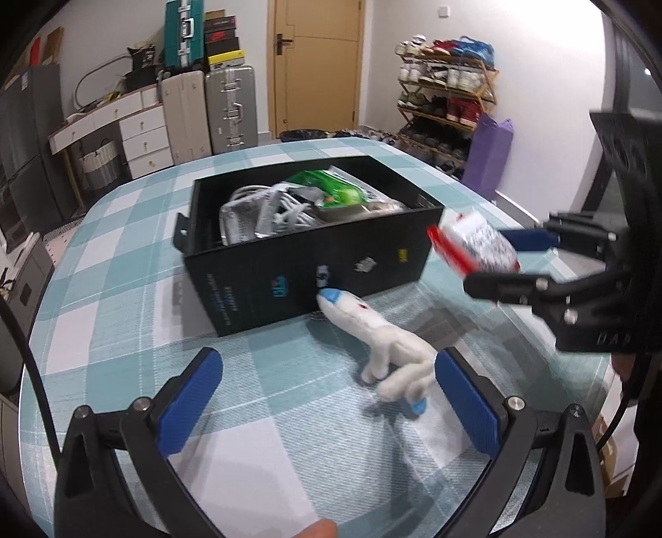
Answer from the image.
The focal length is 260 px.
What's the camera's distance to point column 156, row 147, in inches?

Approximately 52 in.

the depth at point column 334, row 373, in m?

Approximately 0.15 m.

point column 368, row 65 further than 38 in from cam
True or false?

True.

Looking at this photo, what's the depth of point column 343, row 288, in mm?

Approximately 183 mm.

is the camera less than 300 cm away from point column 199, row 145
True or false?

True.

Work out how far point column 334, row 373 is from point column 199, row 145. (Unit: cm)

Approximately 189 cm.

